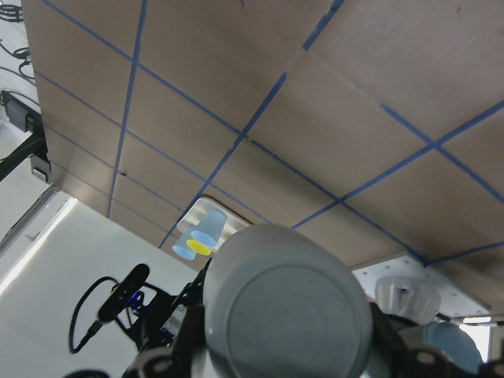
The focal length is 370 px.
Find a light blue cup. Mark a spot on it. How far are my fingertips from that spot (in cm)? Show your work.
Where the fingertips would meet: at (280, 320), depth: about 16.0 cm
Light blue cup: at (207, 232), depth: about 95.9 cm
Ahead = object depth - fingertip depth = 95.9 - 16.0 = 79.9 cm
Right of the fingertips: about -13.3 cm
Down from the fingertips: about 5.7 cm
Straight-line distance = sqrt(ahead^2 + right^2 + down^2) = sqrt(79.9^2 + (-13.3)^2 + 5.7^2) = 81.2 cm
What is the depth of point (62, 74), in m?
0.806
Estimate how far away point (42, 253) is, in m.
2.330
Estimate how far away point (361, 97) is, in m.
0.532
